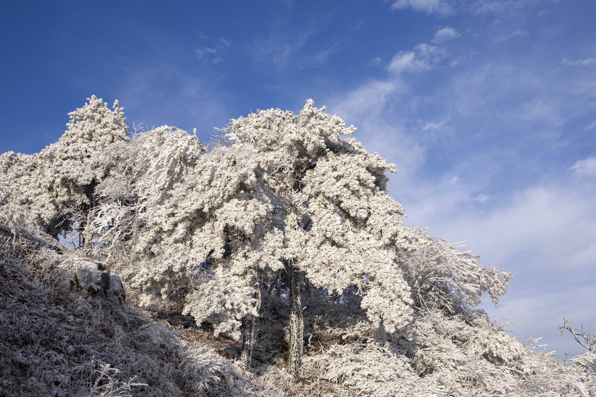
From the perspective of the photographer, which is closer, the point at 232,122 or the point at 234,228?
the point at 234,228

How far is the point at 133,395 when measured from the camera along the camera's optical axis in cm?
584

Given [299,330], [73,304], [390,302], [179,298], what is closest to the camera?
[73,304]

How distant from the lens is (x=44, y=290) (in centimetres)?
656

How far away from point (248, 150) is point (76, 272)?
5.89 m

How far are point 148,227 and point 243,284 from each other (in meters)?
3.74

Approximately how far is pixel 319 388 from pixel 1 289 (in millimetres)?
8815

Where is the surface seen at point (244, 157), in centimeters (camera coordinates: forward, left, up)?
(1135, 162, 126)

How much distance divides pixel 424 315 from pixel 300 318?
4905mm

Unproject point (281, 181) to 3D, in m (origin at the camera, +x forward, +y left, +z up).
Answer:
(14.19, 0.61, 0.68)

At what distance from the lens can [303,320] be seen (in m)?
13.6

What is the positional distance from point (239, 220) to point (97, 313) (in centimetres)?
436

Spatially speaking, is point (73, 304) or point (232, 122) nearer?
point (73, 304)

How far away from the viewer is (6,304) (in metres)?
5.64

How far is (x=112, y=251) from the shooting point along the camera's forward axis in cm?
1268

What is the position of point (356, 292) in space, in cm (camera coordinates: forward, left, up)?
(1394, -223, -355)

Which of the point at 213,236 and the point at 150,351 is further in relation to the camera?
the point at 213,236

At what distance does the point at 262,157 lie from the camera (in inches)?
456

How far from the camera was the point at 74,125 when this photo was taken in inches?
714

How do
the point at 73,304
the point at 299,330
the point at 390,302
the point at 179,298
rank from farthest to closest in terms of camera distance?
the point at 179,298 → the point at 299,330 → the point at 390,302 → the point at 73,304

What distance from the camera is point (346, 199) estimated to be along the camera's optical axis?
40.1ft

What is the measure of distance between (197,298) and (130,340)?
3464mm

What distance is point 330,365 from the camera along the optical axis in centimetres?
1230
